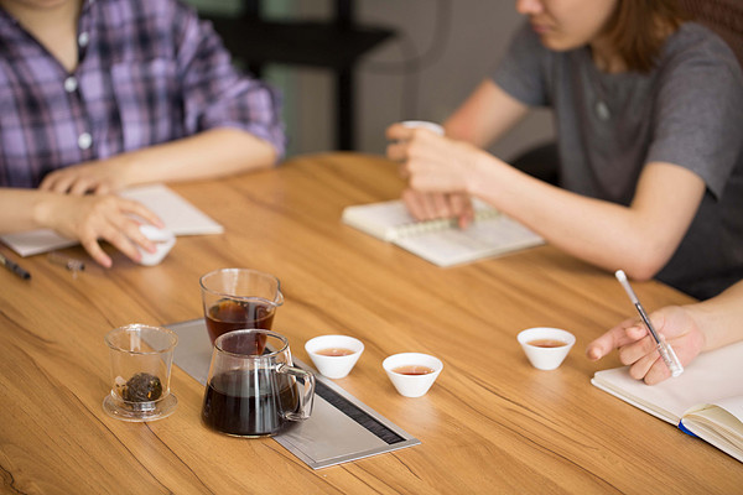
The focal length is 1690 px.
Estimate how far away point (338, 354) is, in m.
1.92
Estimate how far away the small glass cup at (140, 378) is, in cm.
182.3
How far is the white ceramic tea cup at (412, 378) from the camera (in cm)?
188.5
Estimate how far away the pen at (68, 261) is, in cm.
219.7
